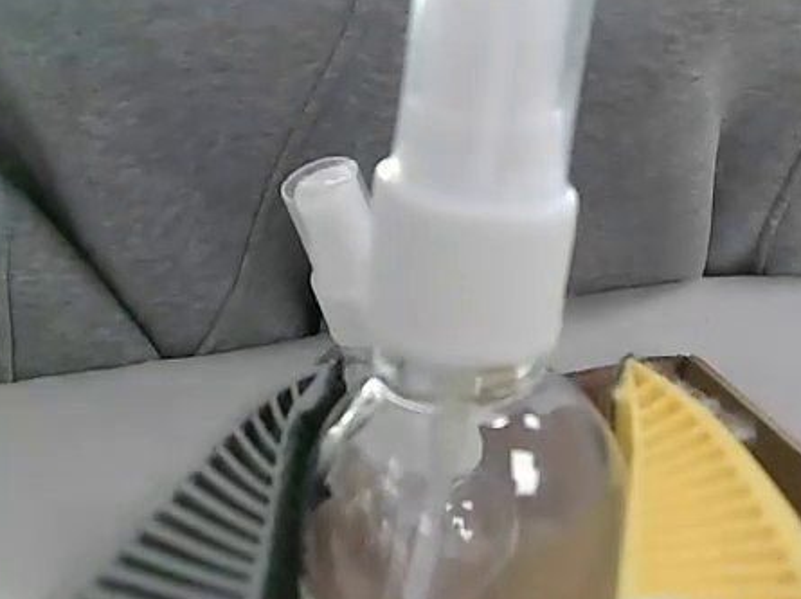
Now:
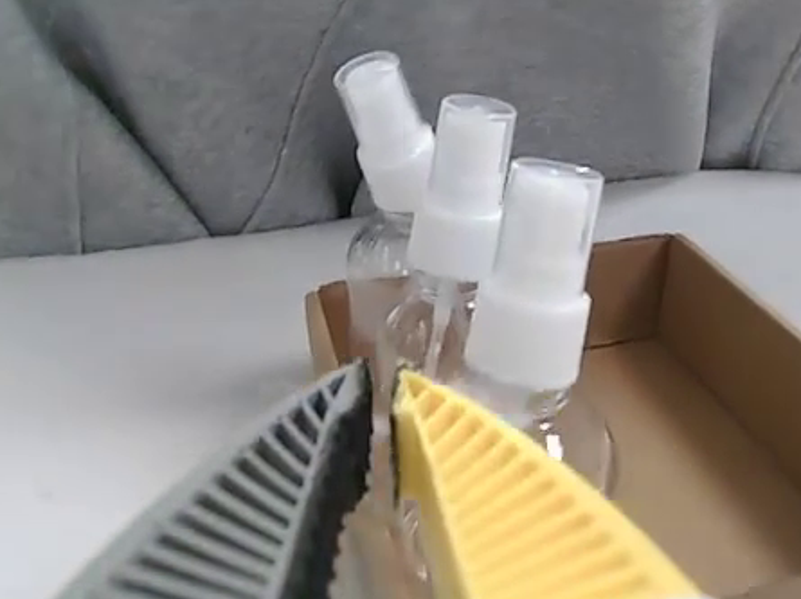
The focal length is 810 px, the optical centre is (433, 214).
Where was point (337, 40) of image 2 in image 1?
[304, 139]
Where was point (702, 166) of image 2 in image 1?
[706, 272]
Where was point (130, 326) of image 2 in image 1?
[60, 467]
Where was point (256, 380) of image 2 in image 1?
hidden
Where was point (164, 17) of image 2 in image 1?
[108, 115]
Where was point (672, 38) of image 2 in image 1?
[674, 134]
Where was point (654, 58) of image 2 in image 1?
[654, 155]
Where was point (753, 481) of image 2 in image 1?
out of view
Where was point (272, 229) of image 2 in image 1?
[234, 346]
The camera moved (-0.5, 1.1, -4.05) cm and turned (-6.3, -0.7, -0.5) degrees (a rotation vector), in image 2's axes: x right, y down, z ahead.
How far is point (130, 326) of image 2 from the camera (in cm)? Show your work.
Same point in image 1: (60, 467)
Lens distortion: small
Without the rotation = (60, 467) rotated by (6.3, 0.7, 0.5) degrees = (80, 368)
Parallax in x = 80 - 130 = -50 px
Pixels from centre = 80 - 433 = -353 px
Depth = (focal length × move right - pixels from centre × move ahead) / parallax = (810 × (-0.5) - (-353) × (-4.05)) / (-50) = (-405 - 1429.65) / (-50) = -1834.65 / (-50) = 36.7 cm
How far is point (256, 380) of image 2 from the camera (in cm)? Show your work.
Same point in image 1: hidden, so can't triangulate
Depth ≈ 33.5 cm
